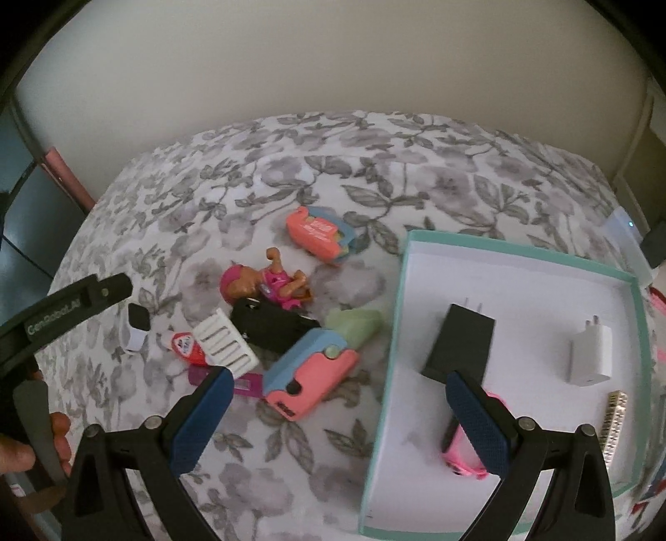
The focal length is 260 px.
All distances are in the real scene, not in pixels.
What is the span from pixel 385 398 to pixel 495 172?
0.982ft

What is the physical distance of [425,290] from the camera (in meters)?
0.203

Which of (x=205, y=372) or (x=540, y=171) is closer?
(x=205, y=372)

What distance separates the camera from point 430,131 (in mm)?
309

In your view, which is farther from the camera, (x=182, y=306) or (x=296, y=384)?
(x=182, y=306)

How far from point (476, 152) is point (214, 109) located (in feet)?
1.816

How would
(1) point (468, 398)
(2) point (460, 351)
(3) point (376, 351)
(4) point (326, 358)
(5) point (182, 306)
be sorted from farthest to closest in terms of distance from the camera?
(5) point (182, 306) → (3) point (376, 351) → (4) point (326, 358) → (2) point (460, 351) → (1) point (468, 398)

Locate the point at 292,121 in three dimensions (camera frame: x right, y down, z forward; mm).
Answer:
(-81, -312, 384)

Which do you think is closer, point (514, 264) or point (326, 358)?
point (326, 358)

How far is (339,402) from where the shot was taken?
0.590 ft

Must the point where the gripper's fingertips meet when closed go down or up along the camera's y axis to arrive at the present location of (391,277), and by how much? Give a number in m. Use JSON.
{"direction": "up", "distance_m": 0.050}

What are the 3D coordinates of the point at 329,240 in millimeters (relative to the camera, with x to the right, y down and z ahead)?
(-8, -47, 221)

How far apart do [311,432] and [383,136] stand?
0.371 metres

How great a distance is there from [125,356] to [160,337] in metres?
0.073

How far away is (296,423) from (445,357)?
11.9 centimetres

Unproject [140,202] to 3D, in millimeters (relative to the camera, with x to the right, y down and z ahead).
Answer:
(-402, -185, 383)

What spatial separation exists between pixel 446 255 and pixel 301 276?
0.417 ft

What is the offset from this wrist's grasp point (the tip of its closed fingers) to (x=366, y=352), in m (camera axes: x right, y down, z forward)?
(0.021, 0.009, 0.064)

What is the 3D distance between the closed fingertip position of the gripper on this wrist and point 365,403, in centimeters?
6.8

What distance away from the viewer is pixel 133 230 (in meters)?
0.341

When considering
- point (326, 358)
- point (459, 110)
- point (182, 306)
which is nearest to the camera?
point (326, 358)

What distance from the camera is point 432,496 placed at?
0.133 m

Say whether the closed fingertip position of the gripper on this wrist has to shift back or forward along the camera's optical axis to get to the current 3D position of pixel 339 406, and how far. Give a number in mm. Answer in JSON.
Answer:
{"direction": "forward", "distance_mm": 49}

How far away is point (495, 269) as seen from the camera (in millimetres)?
199

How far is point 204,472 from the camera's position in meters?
0.163

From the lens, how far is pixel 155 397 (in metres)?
0.200

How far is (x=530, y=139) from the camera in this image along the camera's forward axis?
0.286 m
